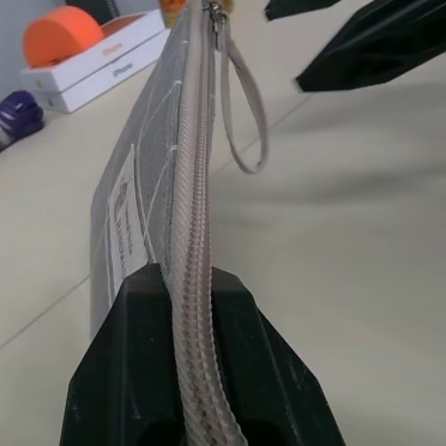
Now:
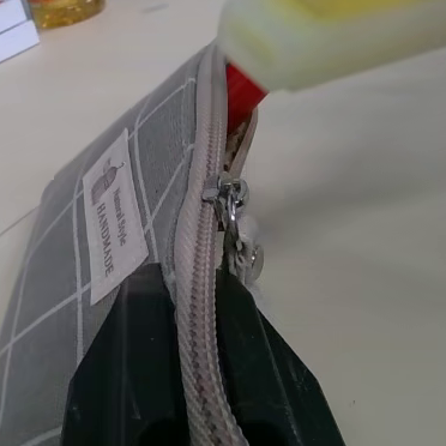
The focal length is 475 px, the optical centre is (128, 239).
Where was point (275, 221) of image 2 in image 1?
[423, 179]
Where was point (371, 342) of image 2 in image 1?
out of view
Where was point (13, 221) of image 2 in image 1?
hidden
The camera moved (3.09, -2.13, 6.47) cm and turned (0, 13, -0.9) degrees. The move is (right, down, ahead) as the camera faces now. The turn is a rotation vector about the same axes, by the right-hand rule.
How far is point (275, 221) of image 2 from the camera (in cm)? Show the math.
In image 1: (423, 179)
Lens distortion: too large to triangulate
Depth ≈ 20.3 cm
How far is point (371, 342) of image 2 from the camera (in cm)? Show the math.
In image 1: out of view, so can't triangulate
Depth ≈ 14.6 cm
